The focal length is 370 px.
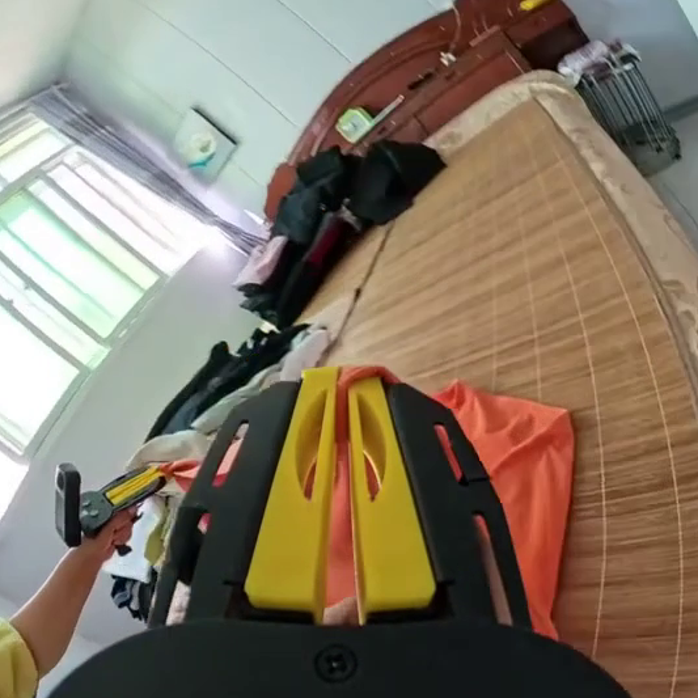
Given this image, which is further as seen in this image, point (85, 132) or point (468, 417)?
point (85, 132)

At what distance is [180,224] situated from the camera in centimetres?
275.8

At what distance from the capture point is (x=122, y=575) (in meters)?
0.85

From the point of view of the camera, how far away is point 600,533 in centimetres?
25.7

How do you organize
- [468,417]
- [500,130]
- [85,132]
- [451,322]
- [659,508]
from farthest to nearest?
[85,132]
[500,130]
[451,322]
[468,417]
[659,508]

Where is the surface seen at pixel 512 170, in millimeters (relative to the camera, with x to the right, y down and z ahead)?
(479, -531, 961)

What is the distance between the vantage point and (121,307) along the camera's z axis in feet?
7.49

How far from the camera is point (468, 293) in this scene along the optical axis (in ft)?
2.33

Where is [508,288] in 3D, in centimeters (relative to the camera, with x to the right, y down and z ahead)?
(28.4, -11.1, 61.9)

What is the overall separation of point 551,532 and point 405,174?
155.6 centimetres

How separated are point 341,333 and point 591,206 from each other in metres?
0.72

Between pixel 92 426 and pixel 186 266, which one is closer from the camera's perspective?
pixel 92 426

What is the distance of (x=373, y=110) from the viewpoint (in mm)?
1885

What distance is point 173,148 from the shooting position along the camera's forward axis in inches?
99.37

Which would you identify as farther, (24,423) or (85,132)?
(85,132)

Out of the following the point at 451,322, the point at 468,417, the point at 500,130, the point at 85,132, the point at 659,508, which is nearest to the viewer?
the point at 659,508

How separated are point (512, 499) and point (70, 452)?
2325mm

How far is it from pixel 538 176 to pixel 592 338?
24.15 inches

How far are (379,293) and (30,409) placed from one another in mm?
2138

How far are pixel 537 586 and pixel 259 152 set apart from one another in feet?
9.24

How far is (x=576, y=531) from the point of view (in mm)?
276

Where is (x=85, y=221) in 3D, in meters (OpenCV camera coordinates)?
(-1.933, -0.989, 2.234)

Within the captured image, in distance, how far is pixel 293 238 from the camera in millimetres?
1705
